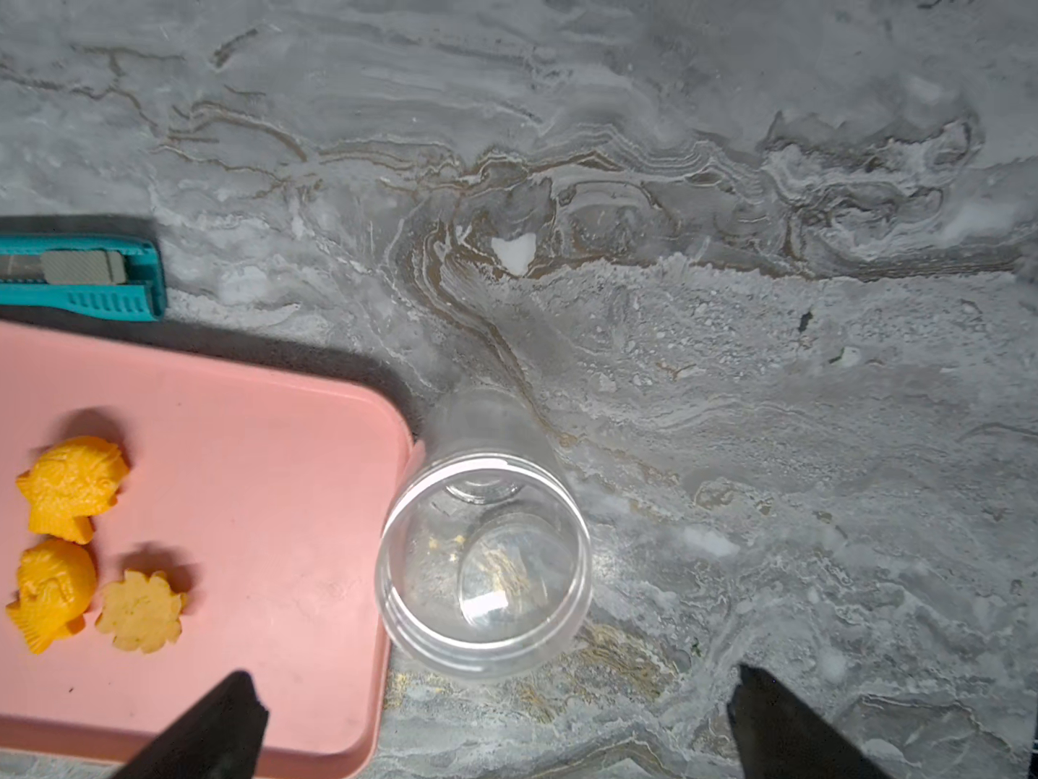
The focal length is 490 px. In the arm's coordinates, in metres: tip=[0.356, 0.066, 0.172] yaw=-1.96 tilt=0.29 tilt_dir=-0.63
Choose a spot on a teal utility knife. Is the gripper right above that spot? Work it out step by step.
Teal utility knife: at (96, 275)
Going straight down, the gripper lands at: (482, 468)
Gap right in the image ≈ -0.170 m
Gap up in the image ≈ 0.087 m
Image right, in the arm's axes = (cos(yaw), sin(yaw)) = (cos(-1.96), sin(-1.96)) = (-0.379, -0.925)
Image up, in the arm's axes = (-sin(yaw), cos(yaw)) = (0.925, -0.379)
Move = gap right × image right + gap up × image up = -0.170 × (-0.379, -0.925) + 0.087 × (0.925, -0.379) = (0.145, 0.124) m
Goal = tip + move = (0.356, 0.066) + (0.145, 0.124) = (0.501, 0.190) m
Length of the move = √(0.145² + 0.124²) = 0.191 m
Lined up (within 0.02 m)? 0.191 ≥ 0.02, so no
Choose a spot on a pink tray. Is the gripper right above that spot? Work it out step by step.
Pink tray: at (269, 456)
Going straight down, the gripper lands at: (482, 468)
Gap right in the image ≈ -0.108 m
Gap up in the image ≈ 0.007 m
Image right, in the arm's axes = (cos(yaw), sin(yaw)) = (cos(-1.96), sin(-1.96)) = (-0.379, -0.925)
Image up, in the arm's axes = (-sin(yaw), cos(yaw)) = (0.925, -0.379)
Move = gap right × image right + gap up × image up = -0.108 × (-0.379, -0.925) + 0.007 × (0.925, -0.379) = (0.047, 0.097) m
Goal = tip + move = (0.356, 0.066) + (0.047, 0.097) = (0.403, 0.163) m
Length of the move = √(0.047² + 0.097²) = 0.108 m
Lined up (within 0.02 m)? 0.108 ≥ 0.02, so no
